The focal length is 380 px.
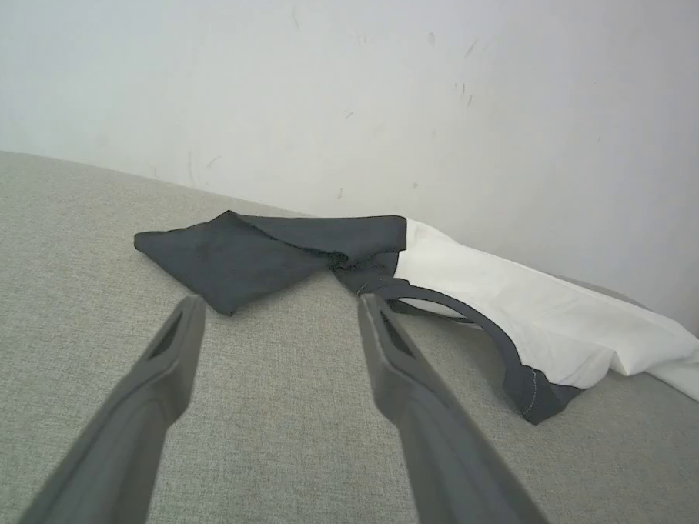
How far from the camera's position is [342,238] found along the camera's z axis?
378mm

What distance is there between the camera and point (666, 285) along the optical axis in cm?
93.5

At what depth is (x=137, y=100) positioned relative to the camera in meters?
0.534

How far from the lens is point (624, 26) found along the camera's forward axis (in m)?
0.599

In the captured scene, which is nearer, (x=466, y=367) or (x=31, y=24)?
(x=466, y=367)

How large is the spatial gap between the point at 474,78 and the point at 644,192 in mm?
432

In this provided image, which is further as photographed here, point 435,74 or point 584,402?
point 435,74

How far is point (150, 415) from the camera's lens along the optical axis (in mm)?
67

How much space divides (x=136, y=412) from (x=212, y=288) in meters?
0.226

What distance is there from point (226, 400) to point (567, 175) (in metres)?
0.728

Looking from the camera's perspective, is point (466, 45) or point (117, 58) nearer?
point (117, 58)

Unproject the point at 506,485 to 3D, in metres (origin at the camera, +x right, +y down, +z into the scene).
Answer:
(0.023, 0.033, 0.059)

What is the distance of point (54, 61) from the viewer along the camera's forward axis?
1.579ft

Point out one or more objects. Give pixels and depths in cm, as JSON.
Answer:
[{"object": "sleeve", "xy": [243, 258], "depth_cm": 32.8}, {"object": "white wall", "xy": [298, 85], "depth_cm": 56.6}]

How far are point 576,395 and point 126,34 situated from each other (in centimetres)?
68.4

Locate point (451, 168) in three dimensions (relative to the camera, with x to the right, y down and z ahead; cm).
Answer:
(17.3, -16.3, 68.4)

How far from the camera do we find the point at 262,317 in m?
0.283

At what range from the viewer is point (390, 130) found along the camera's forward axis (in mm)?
629
